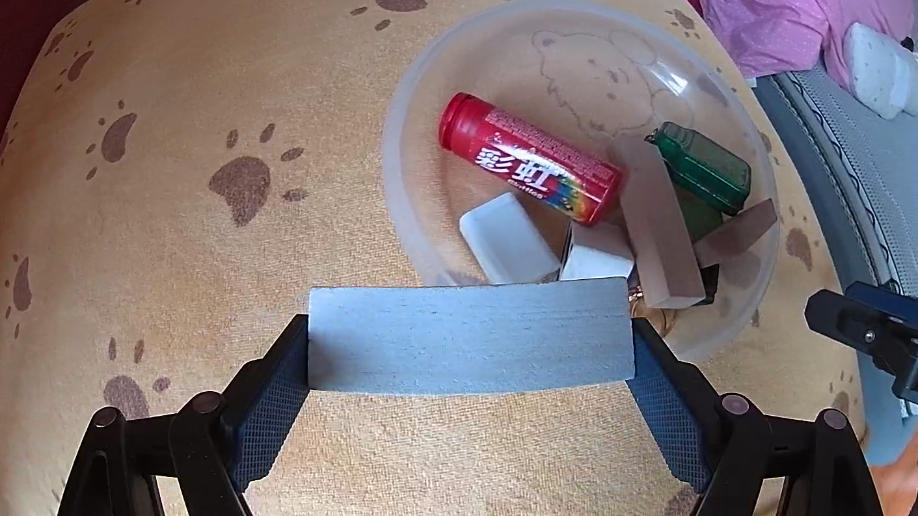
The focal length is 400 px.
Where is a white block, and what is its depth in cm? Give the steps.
Pixel: (499, 232)
Endpoints: (479, 263), (537, 230)
Apparent size = √((537 − 479)² + (263 − 230)²) = 67 px
Physical size ≈ 3.0 cm
Depth = focal length × physical size ÷ apparent size = 400 × 3.0 ÷ 67 = 17.9 cm
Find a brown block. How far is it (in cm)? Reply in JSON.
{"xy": [741, 232], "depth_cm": 16.7}
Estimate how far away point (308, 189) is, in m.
0.205
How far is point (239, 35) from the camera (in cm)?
25.1
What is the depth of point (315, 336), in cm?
10.1
